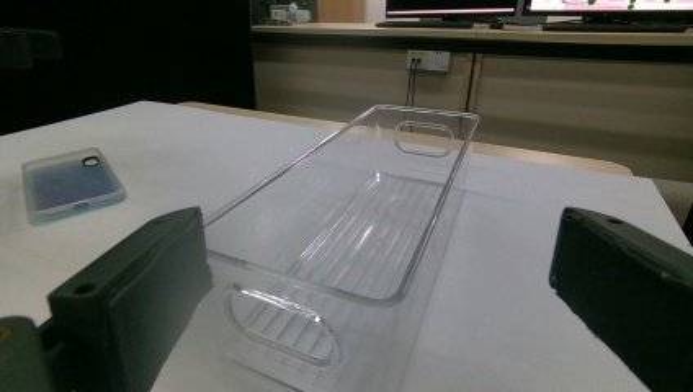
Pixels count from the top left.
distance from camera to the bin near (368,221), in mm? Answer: approximately 299 mm
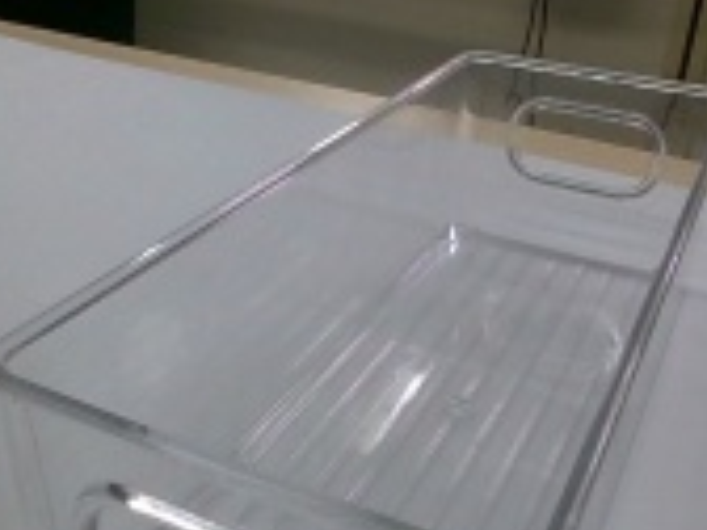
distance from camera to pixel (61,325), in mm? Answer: approximately 162 mm
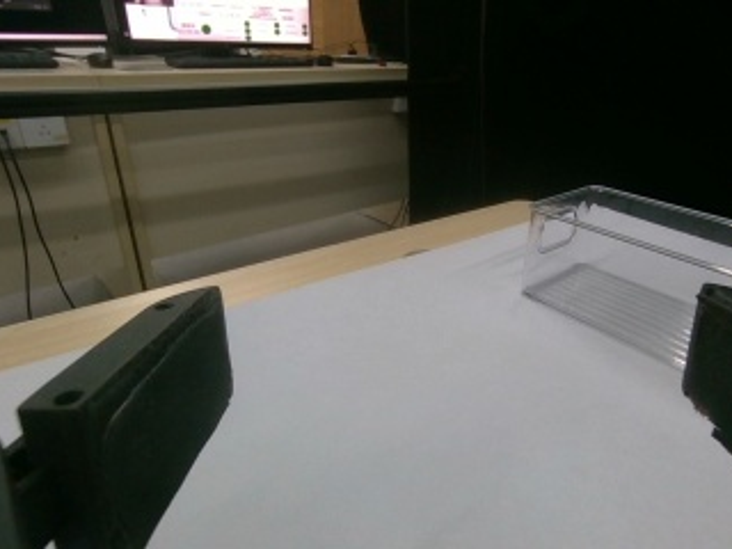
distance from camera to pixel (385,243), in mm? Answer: approximately 530 mm
